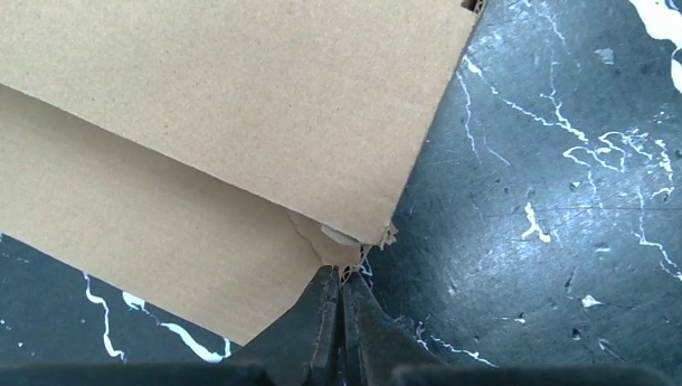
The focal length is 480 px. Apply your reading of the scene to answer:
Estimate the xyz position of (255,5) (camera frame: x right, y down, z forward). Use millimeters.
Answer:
(-21, -46, 123)

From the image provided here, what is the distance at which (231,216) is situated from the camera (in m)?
0.182

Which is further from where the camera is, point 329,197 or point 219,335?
point 219,335

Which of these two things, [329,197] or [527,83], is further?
[527,83]

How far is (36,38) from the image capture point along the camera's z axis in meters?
0.126

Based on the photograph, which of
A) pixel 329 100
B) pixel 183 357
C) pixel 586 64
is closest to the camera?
pixel 329 100

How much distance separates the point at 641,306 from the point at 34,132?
0.236 metres

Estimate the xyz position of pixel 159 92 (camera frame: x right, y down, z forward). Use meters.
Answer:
(-0.046, -0.025, 0.124)

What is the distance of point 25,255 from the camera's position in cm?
20.4

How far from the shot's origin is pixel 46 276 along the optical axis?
0.665 ft

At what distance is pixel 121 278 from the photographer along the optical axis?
0.615 ft

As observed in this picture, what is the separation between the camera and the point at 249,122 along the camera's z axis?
0.123 meters

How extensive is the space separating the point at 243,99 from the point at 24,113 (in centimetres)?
11.6

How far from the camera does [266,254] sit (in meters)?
0.181

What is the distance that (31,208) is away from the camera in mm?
188

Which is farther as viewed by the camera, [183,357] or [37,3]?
[183,357]

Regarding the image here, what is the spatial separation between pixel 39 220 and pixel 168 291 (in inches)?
2.26

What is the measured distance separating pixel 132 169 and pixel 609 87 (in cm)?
17.5

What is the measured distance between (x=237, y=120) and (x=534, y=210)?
0.367 feet

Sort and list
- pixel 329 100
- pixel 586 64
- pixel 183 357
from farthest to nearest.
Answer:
pixel 183 357
pixel 586 64
pixel 329 100

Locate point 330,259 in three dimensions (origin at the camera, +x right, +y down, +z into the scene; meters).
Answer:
(-0.004, 0.024, 0.177)

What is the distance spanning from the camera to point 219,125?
0.404 ft
